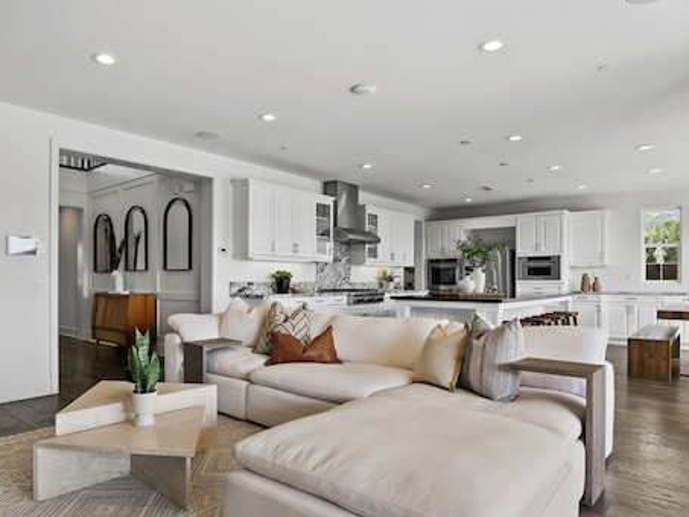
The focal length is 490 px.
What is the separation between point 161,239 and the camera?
683cm

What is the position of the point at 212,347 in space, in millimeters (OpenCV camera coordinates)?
(-1031, 690, 3684)

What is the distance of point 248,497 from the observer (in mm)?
1782

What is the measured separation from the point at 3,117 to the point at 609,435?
506 cm

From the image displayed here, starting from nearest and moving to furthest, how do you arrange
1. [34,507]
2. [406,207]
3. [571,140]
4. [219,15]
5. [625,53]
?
1. [34,507]
2. [219,15]
3. [625,53]
4. [571,140]
5. [406,207]

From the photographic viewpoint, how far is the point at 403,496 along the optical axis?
1469 mm

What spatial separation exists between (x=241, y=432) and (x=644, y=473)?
7.85 feet

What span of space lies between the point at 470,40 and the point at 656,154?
419 centimetres

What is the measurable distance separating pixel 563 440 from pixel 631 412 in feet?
8.21

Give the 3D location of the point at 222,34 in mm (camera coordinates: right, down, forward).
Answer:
(-753, -1369, 3013)

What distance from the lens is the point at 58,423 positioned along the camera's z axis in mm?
2200

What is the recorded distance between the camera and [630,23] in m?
3.04

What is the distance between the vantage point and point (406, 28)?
3.01m

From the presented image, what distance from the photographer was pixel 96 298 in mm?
7081

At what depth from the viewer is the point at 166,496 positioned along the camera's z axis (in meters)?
2.25

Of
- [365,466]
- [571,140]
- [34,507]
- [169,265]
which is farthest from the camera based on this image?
[169,265]

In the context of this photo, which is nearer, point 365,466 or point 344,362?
point 365,466

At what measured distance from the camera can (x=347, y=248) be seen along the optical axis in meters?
8.39

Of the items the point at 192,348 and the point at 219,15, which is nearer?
the point at 219,15

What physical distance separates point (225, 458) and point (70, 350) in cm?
518

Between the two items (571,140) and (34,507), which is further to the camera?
(571,140)

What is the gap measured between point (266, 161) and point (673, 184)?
250 inches

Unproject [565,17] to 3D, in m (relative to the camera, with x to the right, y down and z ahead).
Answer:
(1.23, -1.35, 2.95)
